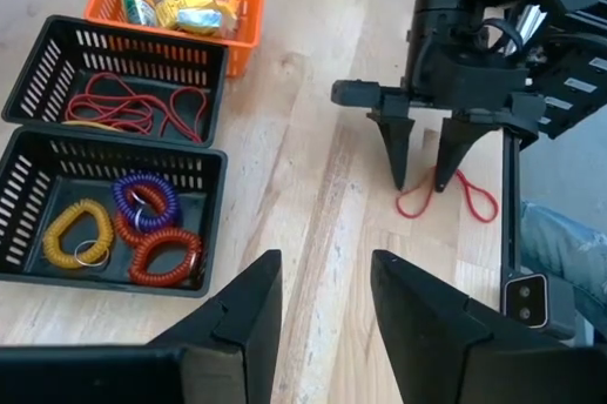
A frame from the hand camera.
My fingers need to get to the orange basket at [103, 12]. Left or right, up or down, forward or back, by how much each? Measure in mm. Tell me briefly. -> About 183 mm left, 96 mm up and 285 mm forward.
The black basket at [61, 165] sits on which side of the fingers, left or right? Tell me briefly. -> Going by the photo, left.
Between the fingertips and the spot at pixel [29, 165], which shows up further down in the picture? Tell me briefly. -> The fingertips are further down in the picture.
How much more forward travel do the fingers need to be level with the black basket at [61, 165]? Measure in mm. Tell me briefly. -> 199 mm ahead.
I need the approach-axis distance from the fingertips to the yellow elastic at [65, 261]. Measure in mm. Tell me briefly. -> 151 mm or so.
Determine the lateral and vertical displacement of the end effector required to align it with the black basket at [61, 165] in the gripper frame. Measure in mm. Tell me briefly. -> Go 196 mm left and 25 mm down.
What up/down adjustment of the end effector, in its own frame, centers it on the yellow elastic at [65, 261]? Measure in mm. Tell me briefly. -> It's 86 mm down.
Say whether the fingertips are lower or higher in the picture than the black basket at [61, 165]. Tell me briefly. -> In the picture, the fingertips appear lower than the black basket at [61, 165].
